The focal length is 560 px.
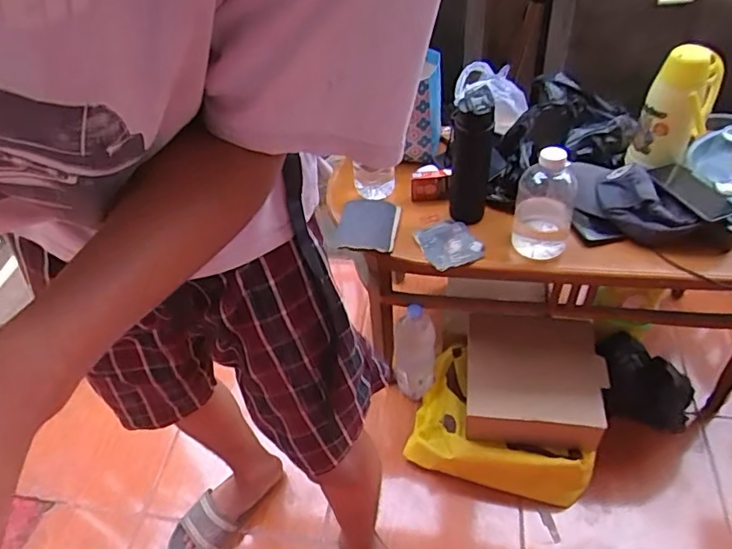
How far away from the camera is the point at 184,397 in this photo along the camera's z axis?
0.781 m

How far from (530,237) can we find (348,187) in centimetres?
39.1

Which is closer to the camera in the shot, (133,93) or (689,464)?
(133,93)

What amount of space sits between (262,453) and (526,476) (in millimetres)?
553

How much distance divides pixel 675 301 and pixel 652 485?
0.592m

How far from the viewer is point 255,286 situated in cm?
55.8

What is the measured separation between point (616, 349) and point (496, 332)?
11.60 inches

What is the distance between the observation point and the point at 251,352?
605 mm

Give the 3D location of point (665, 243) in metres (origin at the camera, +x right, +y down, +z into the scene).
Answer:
(0.536, -0.057, 1.022)

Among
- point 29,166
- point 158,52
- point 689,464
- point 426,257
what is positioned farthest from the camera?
point 689,464

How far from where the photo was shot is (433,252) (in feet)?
3.415

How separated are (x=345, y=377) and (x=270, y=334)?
4.70 inches

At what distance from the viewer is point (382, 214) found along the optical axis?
1136 mm

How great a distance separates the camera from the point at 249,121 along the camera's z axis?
0.328 meters

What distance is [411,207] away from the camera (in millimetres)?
1161

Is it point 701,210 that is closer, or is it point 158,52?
point 158,52

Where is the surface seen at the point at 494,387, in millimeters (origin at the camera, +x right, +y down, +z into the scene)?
(301, 266, 1345)

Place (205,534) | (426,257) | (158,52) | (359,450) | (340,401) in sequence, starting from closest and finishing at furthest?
(158,52) < (340,401) < (359,450) < (426,257) < (205,534)

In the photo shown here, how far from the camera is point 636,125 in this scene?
119.3cm

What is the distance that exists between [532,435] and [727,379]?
1.508ft

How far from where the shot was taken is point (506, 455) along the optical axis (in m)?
1.201

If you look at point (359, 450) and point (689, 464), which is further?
point (689, 464)

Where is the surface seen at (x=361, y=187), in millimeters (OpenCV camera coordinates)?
(-10, -188, 1213)
